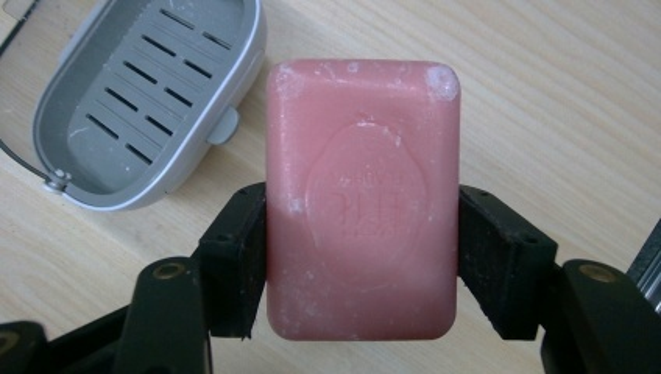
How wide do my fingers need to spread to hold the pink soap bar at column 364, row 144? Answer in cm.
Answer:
About 4.8 centimeters across.
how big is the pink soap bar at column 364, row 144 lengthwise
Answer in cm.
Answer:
That's around 6.8 centimeters.
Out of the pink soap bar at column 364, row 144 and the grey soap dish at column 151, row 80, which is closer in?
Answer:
The pink soap bar is nearer the lens.
